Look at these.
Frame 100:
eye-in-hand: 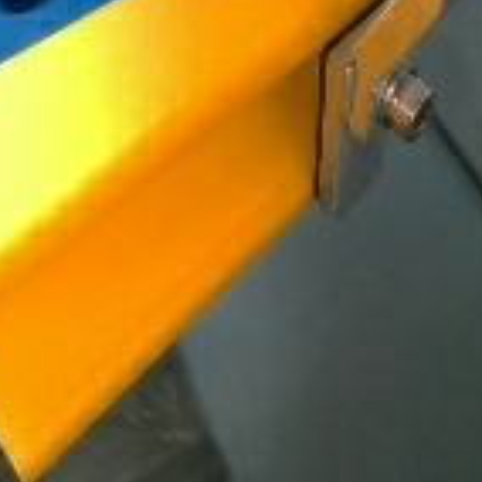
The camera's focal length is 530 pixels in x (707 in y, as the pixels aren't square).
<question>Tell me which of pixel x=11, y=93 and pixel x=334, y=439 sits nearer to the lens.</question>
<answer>pixel x=11, y=93</answer>
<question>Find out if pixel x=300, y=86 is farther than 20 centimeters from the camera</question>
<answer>no</answer>
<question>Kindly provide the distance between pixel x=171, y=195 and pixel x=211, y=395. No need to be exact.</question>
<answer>18 centimeters</answer>
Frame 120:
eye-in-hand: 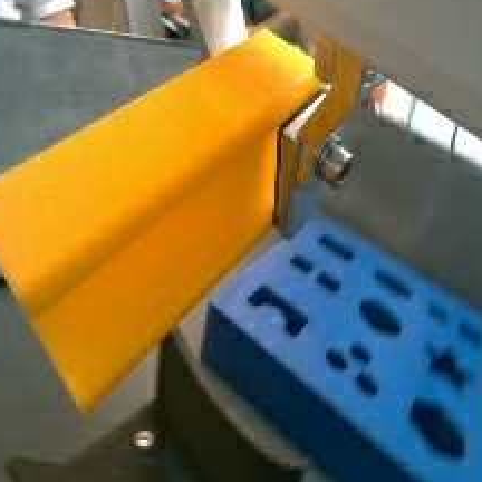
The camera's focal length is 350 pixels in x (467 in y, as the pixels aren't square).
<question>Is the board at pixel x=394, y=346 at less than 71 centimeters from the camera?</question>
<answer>yes</answer>
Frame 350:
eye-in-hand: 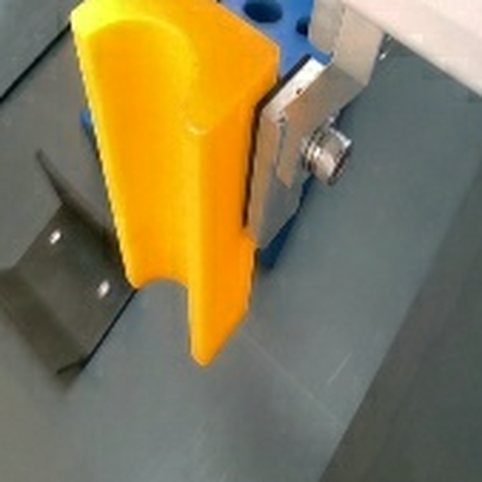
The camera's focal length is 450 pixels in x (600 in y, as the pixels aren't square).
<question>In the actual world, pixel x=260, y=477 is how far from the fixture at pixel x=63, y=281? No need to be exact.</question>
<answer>23 centimeters</answer>
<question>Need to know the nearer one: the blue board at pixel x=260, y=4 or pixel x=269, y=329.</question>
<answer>pixel x=269, y=329</answer>
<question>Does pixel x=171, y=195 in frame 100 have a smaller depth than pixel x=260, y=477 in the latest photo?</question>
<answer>yes</answer>
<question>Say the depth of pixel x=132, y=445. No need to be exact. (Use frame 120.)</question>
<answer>24 centimeters</answer>
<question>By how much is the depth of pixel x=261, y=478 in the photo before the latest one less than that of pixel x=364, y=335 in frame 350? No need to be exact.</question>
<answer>21 centimeters</answer>
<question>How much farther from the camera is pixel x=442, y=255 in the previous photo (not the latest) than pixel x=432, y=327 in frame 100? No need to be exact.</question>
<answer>21 centimeters</answer>
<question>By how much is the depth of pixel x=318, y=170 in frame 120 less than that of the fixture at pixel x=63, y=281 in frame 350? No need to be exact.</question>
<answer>31 centimeters</answer>
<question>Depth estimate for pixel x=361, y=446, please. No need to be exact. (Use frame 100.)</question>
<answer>27 centimeters</answer>
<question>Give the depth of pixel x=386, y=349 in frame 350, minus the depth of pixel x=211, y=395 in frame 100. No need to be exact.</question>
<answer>11 centimeters</answer>
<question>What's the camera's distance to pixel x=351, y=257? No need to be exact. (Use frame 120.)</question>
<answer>42 centimeters</answer>
